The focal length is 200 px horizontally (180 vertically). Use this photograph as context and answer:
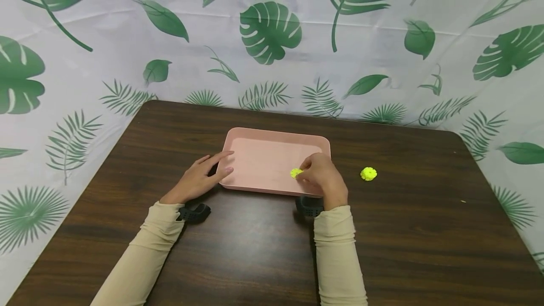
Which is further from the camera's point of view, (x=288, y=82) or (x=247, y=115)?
(x=247, y=115)

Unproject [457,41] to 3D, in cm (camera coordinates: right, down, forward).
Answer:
(44.9, -29.7, 48.6)

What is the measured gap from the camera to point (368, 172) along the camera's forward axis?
523mm

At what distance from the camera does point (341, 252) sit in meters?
0.342

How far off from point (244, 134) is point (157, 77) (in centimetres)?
31.0

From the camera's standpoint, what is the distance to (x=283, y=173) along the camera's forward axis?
0.522m

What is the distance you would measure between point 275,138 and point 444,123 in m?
0.590

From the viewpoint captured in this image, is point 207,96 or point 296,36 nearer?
point 296,36

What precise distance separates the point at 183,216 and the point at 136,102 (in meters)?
0.437

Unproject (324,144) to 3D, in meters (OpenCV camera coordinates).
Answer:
(0.145, -0.027, 0.536)

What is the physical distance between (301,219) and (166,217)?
10.82 inches

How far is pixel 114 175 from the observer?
1.605 ft

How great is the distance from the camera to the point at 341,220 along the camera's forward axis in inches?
14.09

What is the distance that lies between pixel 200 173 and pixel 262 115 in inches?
12.58

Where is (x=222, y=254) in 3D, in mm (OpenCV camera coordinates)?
(-94, 223, 406)

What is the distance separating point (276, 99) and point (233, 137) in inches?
7.60

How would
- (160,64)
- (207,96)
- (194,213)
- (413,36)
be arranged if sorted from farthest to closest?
1. (207,96)
2. (160,64)
3. (413,36)
4. (194,213)

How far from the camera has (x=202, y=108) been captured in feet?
2.168

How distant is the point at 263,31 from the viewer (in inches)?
18.93

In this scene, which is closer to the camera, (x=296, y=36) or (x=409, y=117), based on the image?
(x=296, y=36)

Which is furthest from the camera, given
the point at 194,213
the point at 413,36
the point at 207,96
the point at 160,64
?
the point at 207,96

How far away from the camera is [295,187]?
19.50 inches

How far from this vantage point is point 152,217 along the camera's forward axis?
0.382 meters
